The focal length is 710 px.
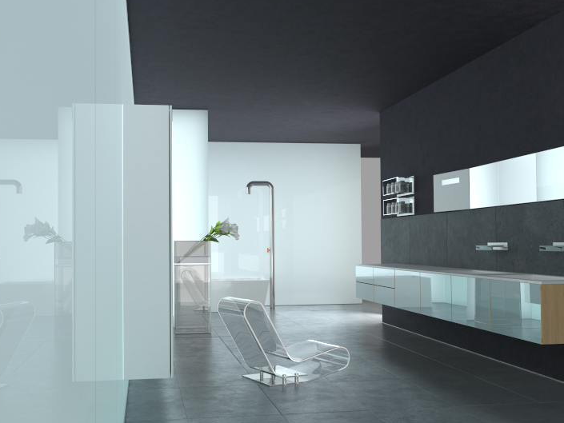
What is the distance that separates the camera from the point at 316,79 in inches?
403

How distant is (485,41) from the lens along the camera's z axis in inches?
333

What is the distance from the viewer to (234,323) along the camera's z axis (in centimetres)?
729

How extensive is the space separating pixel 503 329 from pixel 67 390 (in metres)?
6.07

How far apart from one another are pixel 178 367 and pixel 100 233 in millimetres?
5704

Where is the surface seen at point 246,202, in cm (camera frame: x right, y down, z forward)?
(-83, -20, 1627)

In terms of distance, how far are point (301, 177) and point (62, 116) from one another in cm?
1508

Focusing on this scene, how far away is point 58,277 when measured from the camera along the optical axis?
1.44m

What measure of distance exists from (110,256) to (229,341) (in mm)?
7096

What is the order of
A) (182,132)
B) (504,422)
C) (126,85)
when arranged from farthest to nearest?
(182,132) > (126,85) > (504,422)

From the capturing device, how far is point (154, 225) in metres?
5.70

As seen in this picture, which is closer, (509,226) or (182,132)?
(509,226)

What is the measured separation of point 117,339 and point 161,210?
153cm

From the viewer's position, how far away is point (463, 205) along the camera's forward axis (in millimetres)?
9452

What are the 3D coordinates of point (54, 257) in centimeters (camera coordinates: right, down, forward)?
(-44, 9, 136)

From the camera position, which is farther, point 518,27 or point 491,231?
point 491,231

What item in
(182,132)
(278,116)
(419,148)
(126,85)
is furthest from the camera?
(278,116)

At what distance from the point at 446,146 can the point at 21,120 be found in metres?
9.52

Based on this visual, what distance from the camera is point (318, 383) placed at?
7.26 m

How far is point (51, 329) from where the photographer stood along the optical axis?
1.32 m

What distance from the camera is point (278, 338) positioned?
716cm

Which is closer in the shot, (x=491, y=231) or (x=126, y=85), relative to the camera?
(x=126, y=85)

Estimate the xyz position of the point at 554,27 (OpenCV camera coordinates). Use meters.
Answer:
(2.83, -1.91, 7.50)
